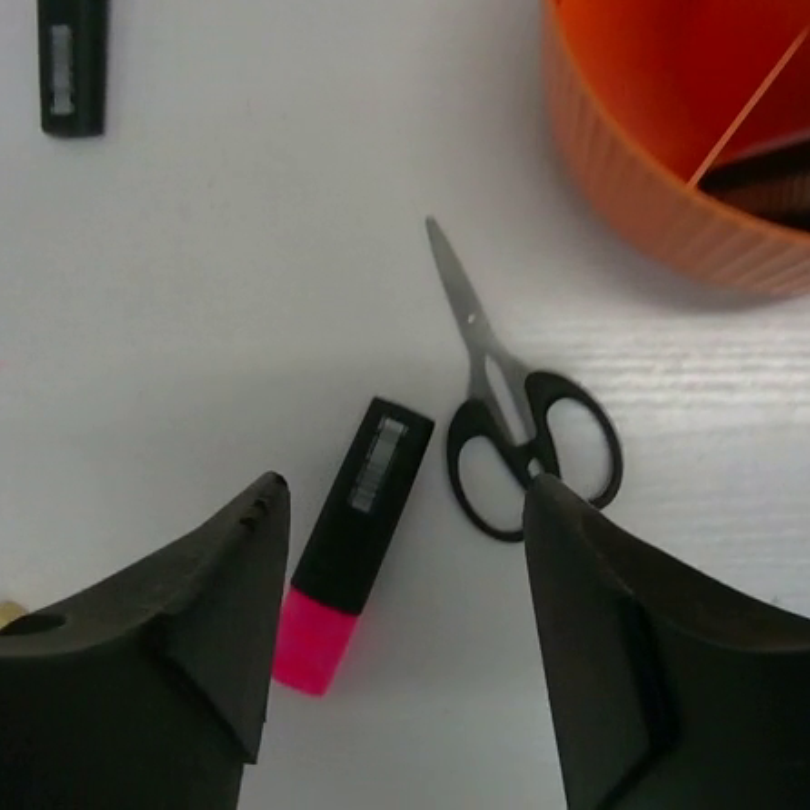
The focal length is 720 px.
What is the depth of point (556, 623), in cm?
11.5
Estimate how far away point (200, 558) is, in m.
0.098
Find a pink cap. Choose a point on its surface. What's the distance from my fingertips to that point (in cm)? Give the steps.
Where the fingertips would meet: pixel (406, 491), depth ≈ 14.9 cm
Pink cap: pixel (316, 632), depth ≈ 24.1 cm
Forward = object depth − fingertip depth = 24.1 − 14.9 = 9.2 cm
Right of the fingertips ≈ -3.2 cm
Down from the fingertips ≈ 6.3 cm
Straight-line distance = √(forward² + right² + down²) = √(9.2² + (-3.2)² + 6.3²) = 11.6 cm
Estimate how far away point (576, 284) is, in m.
0.247
